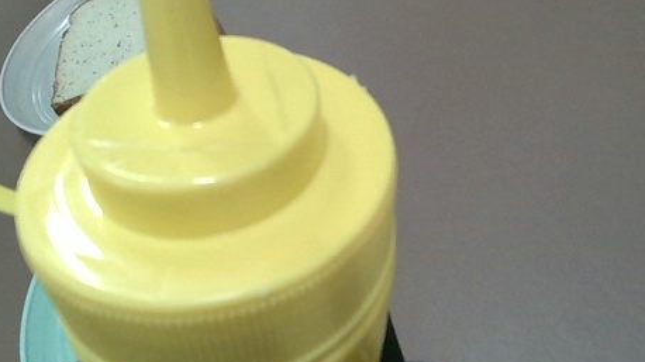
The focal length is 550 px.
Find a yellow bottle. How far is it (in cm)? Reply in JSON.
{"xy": [204, 211], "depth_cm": 6.9}
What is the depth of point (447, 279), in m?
0.301
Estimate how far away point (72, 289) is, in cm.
6.9
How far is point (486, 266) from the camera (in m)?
0.299
